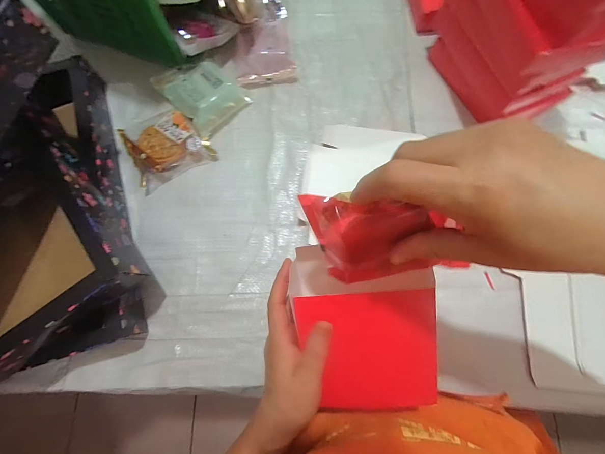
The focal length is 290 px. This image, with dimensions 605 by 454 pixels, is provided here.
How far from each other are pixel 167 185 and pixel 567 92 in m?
0.642

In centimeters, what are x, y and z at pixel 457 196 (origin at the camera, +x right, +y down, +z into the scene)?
(7.6, -1.5, 14.1)

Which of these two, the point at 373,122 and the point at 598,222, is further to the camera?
the point at 373,122

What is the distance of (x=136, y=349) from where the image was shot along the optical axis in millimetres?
395

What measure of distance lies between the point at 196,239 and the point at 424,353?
1.109ft

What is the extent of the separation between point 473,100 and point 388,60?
0.509 ft

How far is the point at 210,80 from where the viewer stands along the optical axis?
0.452 m

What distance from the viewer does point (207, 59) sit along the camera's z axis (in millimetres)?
478

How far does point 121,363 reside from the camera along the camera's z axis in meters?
0.389

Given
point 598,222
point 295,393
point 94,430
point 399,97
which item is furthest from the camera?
point 94,430

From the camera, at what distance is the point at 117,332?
1.205ft

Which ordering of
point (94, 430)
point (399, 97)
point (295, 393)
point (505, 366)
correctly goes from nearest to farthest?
point (295, 393) < point (505, 366) < point (399, 97) < point (94, 430)

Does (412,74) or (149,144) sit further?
(412,74)

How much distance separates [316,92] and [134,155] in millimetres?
306

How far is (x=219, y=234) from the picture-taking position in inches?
17.21

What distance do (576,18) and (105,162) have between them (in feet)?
1.930

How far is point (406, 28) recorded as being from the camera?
50.3 cm

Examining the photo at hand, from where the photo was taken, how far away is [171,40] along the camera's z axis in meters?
0.414

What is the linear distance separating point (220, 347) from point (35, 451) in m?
1.105

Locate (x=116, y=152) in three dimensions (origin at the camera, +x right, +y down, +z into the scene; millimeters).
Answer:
(-303, -120, 465)

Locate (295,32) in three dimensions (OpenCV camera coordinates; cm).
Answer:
(-1.2, -33.9, 49.9)

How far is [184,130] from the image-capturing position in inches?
17.31

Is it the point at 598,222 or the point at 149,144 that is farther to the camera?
the point at 149,144
